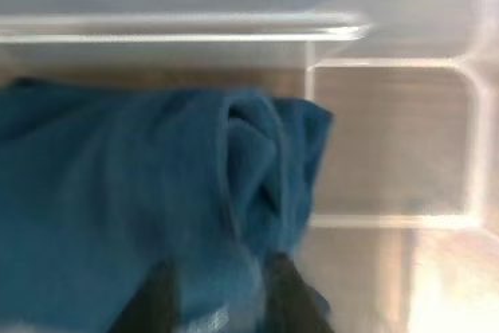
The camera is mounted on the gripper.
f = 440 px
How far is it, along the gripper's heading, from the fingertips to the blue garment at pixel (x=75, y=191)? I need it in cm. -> 2.8
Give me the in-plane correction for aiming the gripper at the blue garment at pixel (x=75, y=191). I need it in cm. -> left: 3.5, then up: 0.4
